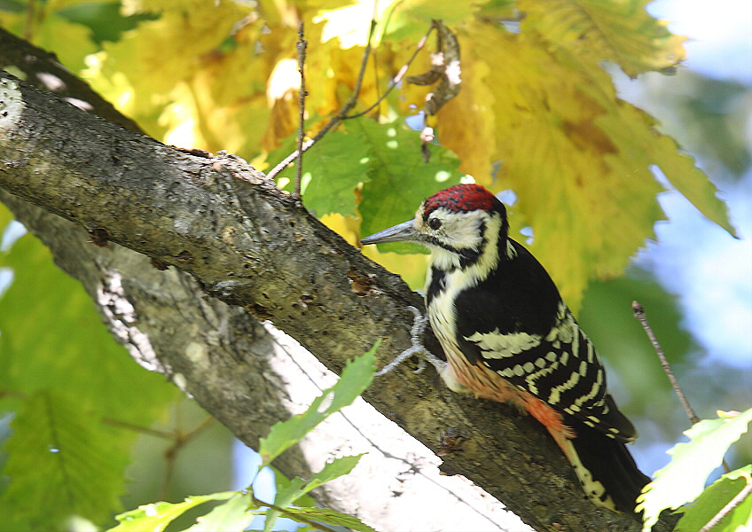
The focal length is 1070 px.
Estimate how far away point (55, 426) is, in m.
0.699
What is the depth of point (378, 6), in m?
0.572
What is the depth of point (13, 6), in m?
0.795
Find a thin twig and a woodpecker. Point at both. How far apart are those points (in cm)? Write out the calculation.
Thin twig: pixel (301, 109), depth ≈ 52.3 cm
Woodpecker: pixel (518, 336), depth ≈ 62.0 cm
Offset across the image ≈ 16.6 cm
Depth offset = 62.0 - 52.3 = 9.7 cm
Total distance = √(offset across the image² + depth offset²) = √(16.6² + 9.7²) = 19.2 cm
